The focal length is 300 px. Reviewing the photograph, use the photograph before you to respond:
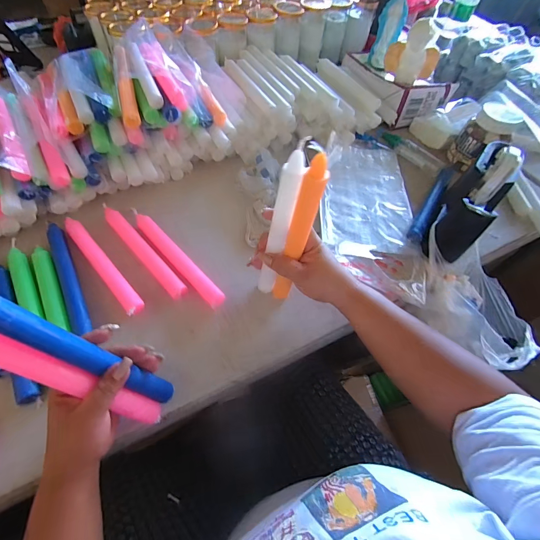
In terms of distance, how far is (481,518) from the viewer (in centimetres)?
22.2

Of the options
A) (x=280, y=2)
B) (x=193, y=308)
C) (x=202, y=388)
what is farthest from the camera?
(x=280, y=2)

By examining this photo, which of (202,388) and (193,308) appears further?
(193,308)

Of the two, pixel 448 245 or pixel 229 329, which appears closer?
pixel 229 329

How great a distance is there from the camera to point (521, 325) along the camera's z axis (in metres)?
0.463

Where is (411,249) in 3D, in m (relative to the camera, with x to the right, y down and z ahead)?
(0.213, -0.031, 0.468)

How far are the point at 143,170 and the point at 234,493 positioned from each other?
19.72 inches

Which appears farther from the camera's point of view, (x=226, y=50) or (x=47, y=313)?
(x=226, y=50)

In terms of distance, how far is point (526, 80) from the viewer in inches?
25.60

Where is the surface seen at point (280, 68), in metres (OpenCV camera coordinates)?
(0.019, -0.400, 0.591)

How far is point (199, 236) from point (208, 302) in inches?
4.75

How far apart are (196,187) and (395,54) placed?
20.76 inches

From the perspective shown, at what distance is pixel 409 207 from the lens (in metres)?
0.526

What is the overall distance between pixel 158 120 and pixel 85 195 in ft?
0.541

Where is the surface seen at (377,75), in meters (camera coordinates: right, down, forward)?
(0.235, -0.428, 0.667)

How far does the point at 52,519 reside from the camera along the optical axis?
25.4 centimetres

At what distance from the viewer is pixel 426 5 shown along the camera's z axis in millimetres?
1027

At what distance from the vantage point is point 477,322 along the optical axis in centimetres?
44.3

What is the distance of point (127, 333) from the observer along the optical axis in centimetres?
37.5

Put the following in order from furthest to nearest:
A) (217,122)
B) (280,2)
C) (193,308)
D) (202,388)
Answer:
(280,2)
(217,122)
(193,308)
(202,388)

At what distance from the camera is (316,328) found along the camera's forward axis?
40.8 cm

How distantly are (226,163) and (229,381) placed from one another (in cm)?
38.2

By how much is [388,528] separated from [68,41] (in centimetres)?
98.1
